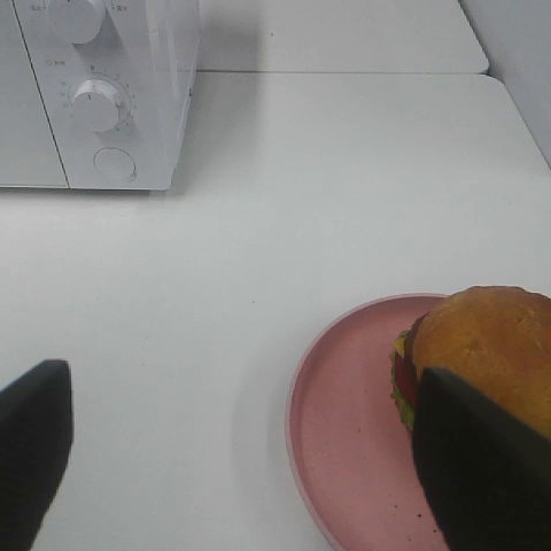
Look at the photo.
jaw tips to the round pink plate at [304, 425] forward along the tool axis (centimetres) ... 20.5
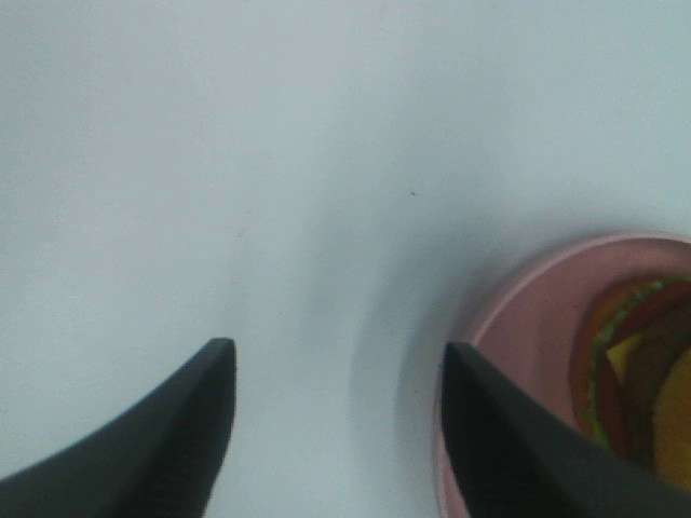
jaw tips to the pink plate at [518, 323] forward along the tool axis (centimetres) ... 12.9
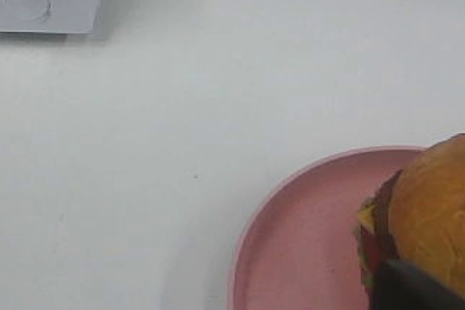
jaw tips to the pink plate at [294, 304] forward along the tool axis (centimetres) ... 20.9
